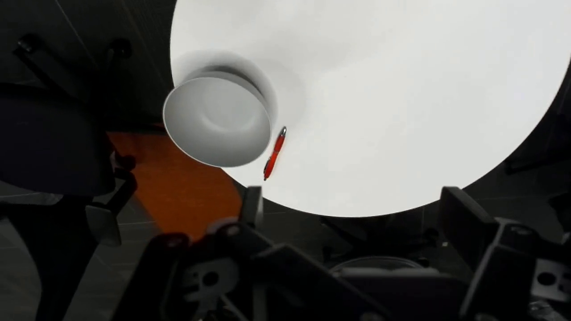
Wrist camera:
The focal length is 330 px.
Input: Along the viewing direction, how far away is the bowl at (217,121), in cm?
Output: ~58cm
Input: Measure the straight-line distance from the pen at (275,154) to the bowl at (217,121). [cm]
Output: ~13cm
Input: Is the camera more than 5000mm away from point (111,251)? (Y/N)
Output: N
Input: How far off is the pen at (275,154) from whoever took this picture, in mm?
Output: ~628mm
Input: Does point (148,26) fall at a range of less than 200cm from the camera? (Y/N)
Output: Y
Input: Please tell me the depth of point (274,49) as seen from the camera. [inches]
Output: ~20in
